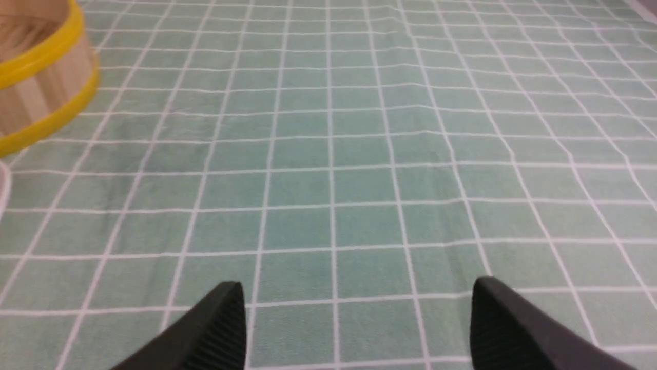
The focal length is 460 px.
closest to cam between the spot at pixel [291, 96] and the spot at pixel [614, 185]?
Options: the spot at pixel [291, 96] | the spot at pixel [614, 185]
the spot at pixel [614, 185]
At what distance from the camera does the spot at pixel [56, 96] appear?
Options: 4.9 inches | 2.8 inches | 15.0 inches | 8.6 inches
15.0 inches
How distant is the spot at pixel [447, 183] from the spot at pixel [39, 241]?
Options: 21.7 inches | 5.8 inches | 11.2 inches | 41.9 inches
11.2 inches
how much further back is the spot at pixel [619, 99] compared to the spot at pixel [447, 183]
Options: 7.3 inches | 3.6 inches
3.6 inches
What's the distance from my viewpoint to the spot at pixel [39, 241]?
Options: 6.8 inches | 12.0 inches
12.0 inches
